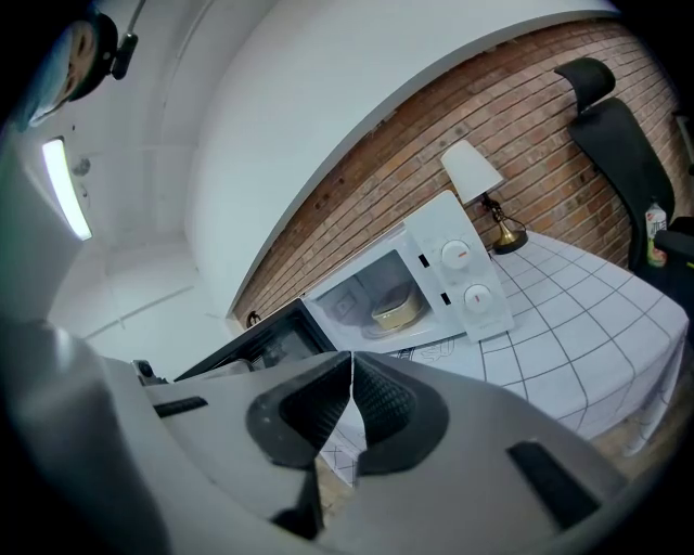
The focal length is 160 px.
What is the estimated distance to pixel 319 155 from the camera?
1.987 ft

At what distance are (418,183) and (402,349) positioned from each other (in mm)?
620

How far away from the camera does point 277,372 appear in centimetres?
7.2

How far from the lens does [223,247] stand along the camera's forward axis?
1.287 meters

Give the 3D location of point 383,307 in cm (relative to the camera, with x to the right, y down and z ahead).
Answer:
(8.7, 8.6, 41.8)

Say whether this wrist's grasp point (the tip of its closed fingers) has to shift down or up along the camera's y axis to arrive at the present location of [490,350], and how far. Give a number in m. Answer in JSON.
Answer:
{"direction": "down", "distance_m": 0.072}

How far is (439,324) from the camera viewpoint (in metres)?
0.289

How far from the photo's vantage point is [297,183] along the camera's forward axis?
70.7 cm

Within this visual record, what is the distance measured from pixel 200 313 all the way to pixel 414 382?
308.5 centimetres

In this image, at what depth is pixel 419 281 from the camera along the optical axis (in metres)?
0.281

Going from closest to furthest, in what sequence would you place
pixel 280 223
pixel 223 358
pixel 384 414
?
pixel 384 414, pixel 223 358, pixel 280 223

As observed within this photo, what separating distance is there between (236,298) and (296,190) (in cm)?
163.5

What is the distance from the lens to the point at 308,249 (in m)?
1.010

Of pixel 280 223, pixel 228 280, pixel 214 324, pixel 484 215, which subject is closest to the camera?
pixel 484 215

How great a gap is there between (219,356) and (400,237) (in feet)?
1.365

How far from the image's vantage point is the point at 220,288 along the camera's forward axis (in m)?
1.745

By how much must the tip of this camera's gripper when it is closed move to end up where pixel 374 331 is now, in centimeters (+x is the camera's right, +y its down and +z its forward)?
(7.7, 10.7, 33.9)

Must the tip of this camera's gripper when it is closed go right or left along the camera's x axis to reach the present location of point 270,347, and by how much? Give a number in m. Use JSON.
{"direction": "left", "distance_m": 0.181}

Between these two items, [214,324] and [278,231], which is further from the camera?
[214,324]

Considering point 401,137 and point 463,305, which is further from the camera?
point 401,137

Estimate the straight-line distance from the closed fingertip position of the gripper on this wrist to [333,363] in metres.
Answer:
0.021

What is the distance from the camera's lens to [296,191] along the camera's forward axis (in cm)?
72.5

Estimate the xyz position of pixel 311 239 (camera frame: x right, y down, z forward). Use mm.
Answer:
(-232, -217, 968)

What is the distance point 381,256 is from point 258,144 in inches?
39.62

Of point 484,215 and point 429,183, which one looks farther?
point 429,183

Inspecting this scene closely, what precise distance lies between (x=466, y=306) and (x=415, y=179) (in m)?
0.584

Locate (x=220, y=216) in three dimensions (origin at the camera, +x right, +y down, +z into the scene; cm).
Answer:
(-110.0, -49.7, 113.9)
